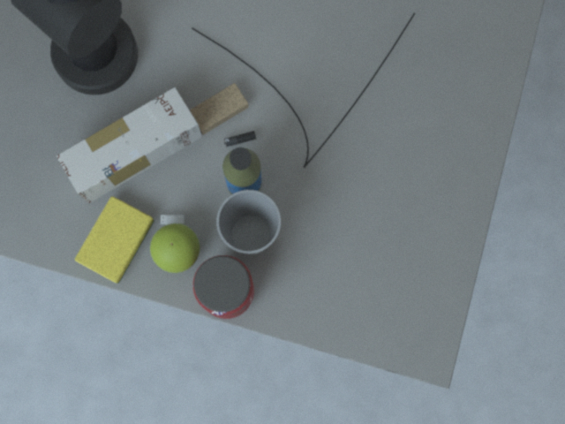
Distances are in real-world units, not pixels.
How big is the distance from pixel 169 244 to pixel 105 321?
2.791 ft

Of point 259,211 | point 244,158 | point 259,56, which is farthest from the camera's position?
point 259,56

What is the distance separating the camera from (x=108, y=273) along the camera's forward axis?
1.195 metres

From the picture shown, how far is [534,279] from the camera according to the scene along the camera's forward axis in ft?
6.458

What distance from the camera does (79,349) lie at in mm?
1922

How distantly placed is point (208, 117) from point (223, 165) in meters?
0.141

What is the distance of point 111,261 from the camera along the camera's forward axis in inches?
47.19

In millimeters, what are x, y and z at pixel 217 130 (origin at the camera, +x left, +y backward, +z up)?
(104, -1265, 131)

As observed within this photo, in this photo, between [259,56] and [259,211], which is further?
[259,56]

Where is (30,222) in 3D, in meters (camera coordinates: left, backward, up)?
(0.396, -1.234, -0.016)

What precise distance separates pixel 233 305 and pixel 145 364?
903mm

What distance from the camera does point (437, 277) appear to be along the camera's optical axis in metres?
1.225

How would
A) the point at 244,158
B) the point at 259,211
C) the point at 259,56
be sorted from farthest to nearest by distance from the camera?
the point at 259,56, the point at 259,211, the point at 244,158

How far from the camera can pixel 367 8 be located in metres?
1.307

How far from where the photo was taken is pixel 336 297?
47.95 inches

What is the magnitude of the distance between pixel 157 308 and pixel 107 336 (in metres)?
0.140

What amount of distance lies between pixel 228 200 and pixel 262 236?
4.89 inches

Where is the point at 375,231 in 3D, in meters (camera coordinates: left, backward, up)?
(-0.145, -1.238, -0.031)

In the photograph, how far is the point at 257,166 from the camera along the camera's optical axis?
1.132m

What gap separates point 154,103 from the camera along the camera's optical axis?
3.929 ft

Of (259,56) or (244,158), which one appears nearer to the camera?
(244,158)

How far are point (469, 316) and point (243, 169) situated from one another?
3.416 feet
